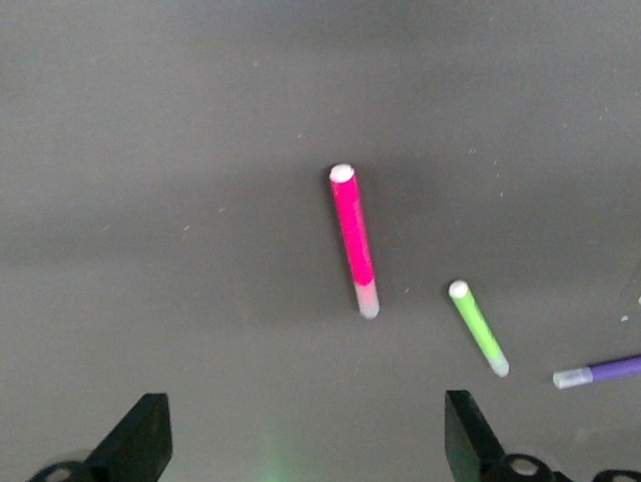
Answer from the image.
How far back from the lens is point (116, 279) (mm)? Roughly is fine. Close to 341 mm.
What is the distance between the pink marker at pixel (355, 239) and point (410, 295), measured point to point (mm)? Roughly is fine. They're about 88 mm apart.
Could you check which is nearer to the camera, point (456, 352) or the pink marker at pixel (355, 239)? The pink marker at pixel (355, 239) is nearer.
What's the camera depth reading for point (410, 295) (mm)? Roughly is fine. It's roughly 387 mm from the lens.
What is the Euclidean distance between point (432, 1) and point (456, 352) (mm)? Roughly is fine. It's about 300 mm.
